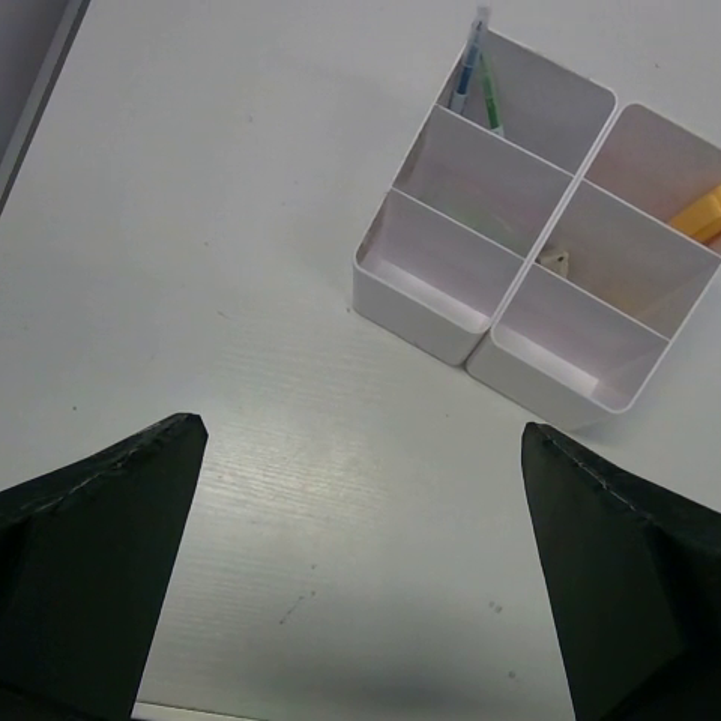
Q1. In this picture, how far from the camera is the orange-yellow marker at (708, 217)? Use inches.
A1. 13.5 inches

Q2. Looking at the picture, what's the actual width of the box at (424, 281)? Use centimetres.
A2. 19.4 centimetres

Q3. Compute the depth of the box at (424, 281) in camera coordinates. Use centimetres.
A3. 43.1 centimetres

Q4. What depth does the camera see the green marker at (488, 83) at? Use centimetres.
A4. 35.8 centimetres

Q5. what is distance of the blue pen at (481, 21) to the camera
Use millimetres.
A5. 322 millimetres

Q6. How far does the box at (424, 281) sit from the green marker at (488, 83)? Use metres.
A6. 0.137 metres

